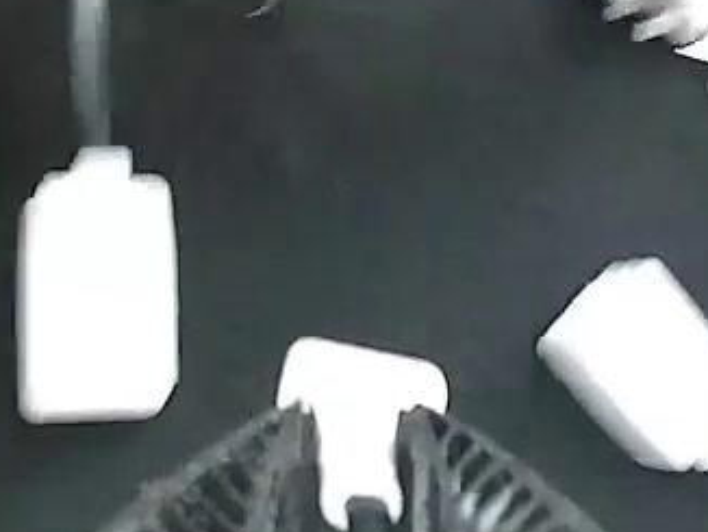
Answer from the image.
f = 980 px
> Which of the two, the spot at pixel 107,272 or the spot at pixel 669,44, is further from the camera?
The spot at pixel 669,44 is the more distant one.
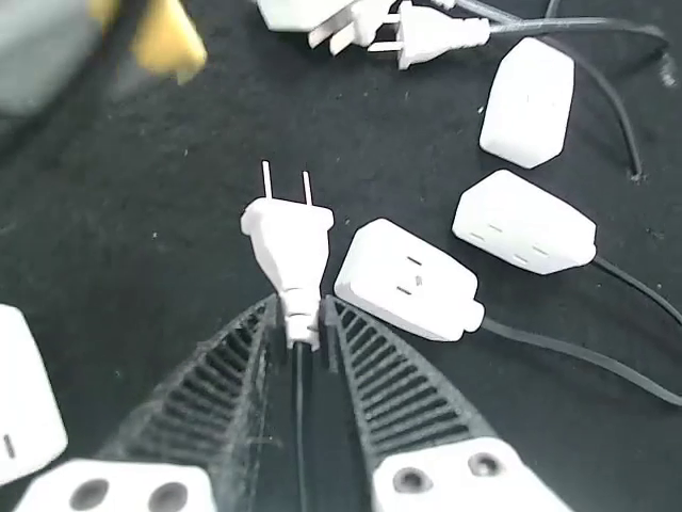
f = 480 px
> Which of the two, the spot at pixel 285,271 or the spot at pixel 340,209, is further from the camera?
The spot at pixel 340,209 is the more distant one.
